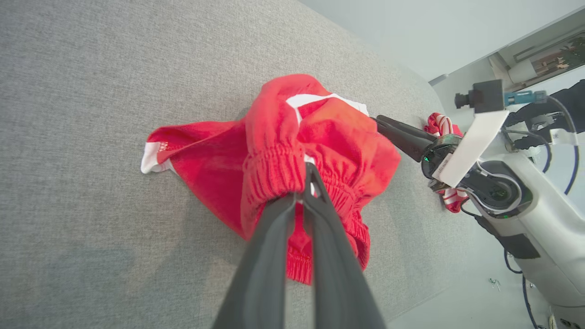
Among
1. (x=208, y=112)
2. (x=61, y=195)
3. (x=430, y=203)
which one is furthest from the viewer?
(x=430, y=203)

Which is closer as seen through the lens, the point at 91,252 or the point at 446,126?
the point at 91,252

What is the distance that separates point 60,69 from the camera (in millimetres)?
144

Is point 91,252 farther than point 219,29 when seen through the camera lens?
No

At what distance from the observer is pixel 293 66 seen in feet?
0.897

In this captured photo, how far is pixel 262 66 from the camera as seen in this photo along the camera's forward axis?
0.246 metres

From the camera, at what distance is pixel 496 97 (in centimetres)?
19.6

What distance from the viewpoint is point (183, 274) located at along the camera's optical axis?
163 millimetres

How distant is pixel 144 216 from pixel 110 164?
4.3 centimetres

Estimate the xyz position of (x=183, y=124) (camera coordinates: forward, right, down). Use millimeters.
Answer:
(173, -87, -26)

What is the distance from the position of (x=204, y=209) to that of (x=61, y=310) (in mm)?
102

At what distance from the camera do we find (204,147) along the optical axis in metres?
0.175

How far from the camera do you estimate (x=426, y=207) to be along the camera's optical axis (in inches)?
14.88

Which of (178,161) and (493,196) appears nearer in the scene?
(178,161)

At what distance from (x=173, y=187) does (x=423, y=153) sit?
27.2 cm

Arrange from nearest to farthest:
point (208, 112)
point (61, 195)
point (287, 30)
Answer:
point (61, 195), point (208, 112), point (287, 30)

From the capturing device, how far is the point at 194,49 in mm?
205

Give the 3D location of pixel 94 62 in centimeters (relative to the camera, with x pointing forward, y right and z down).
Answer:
(15.7, -14.7, -7.0)

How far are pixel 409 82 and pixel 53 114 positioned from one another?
1.779ft

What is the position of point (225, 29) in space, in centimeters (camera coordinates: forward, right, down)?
(23.1, -7.2, -13.4)

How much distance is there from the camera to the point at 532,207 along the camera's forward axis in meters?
0.211

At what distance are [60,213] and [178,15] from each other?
7.40 inches

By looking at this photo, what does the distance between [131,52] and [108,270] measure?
16.2 centimetres
